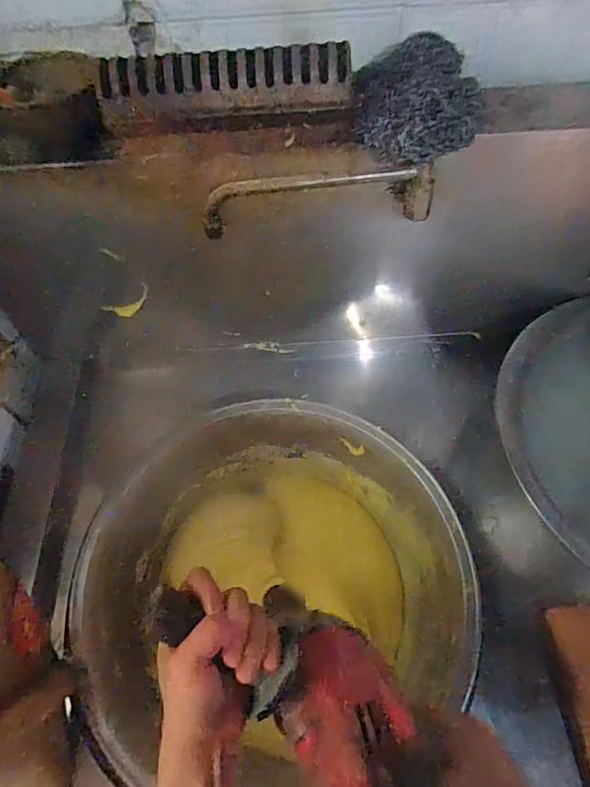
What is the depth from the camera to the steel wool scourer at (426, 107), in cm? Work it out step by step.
Edges: (418, 32), (418, 165)
True size across the line of sight ≈ 13.7 cm
Apparent size = 165 - 32 = 133 px
Focal length ≈ 460 px
Distance from the camera = focal length × true size / apparent size = 460 × 13.7 / 133 = 47.4 cm
